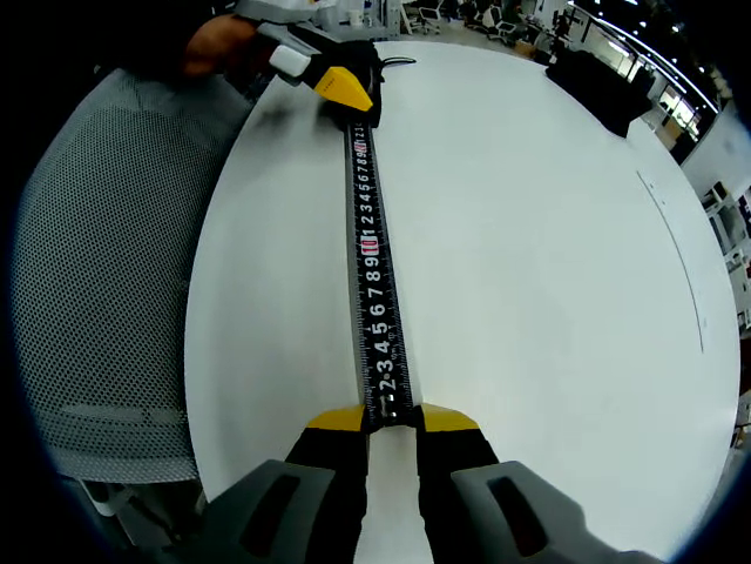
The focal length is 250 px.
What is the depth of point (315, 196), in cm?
17.5
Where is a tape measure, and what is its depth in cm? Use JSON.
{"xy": [381, 358], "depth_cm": 12.2}
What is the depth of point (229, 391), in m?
0.127
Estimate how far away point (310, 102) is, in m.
0.233
